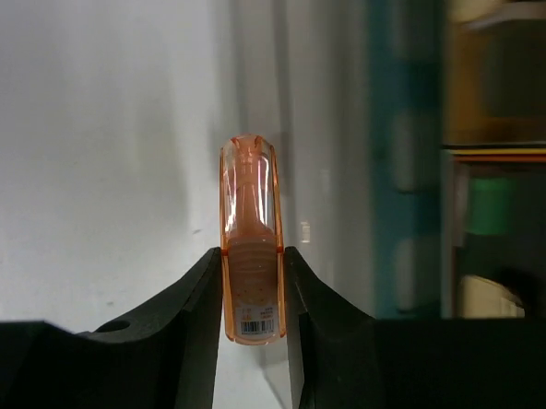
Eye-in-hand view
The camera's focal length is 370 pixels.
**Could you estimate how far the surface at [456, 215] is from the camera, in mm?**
219 mm

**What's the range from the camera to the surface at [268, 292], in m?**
0.135 m

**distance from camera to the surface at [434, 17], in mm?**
300 mm

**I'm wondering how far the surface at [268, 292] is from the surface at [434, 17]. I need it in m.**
0.283 m

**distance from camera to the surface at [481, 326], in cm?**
3.3 cm

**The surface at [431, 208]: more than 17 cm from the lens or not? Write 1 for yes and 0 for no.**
1

